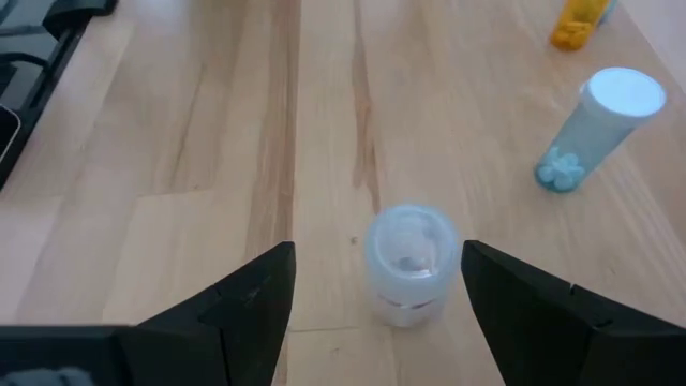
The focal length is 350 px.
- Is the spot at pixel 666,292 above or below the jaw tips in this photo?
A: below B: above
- A
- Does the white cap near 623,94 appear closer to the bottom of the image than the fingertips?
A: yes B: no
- B
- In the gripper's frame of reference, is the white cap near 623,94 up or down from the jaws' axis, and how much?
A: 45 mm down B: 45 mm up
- B
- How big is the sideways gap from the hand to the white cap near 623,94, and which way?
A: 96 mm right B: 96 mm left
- A
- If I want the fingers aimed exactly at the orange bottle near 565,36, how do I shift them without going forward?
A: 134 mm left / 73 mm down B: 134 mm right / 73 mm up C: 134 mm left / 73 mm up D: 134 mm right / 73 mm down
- B
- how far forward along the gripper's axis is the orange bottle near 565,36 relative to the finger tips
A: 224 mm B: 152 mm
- B
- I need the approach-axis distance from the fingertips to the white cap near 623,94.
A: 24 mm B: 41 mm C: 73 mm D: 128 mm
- B
